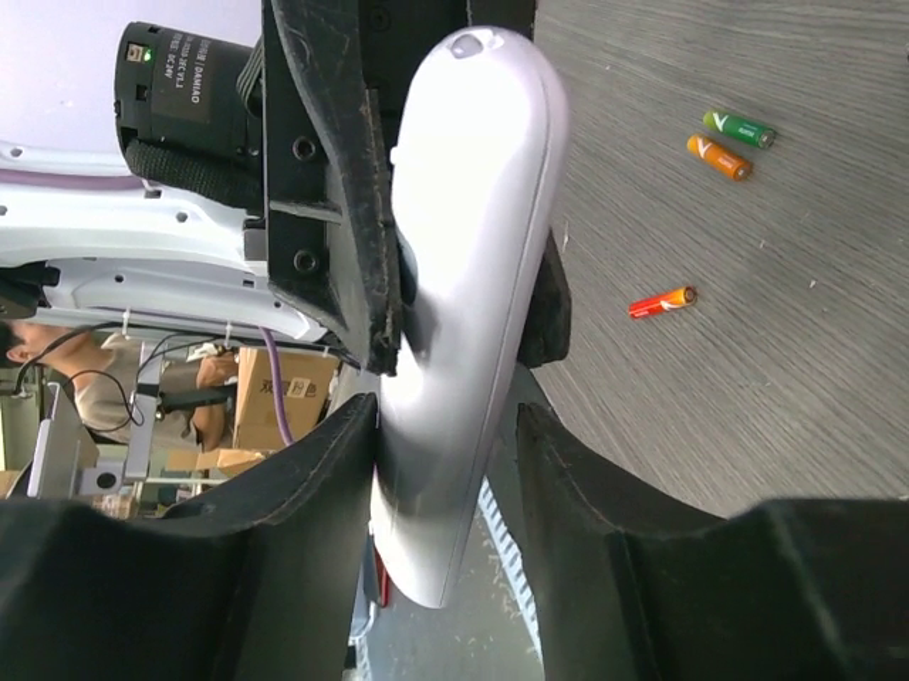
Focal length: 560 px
**How far in front of the tool tip does the orange battery at (733, 166) sit along the tool axis, ignoring sideways offset?**
16.7 cm

**How far away is the red-orange battery at (683, 297) from the hand's fingertips?**
20.0 cm

**What side-to-side motion aligns the claw with the green battery at (733, 126)?**
14.5 cm to the right

**Distance from the jaw tips to the green battery at (733, 126) along the approach axis?**
18.5 cm

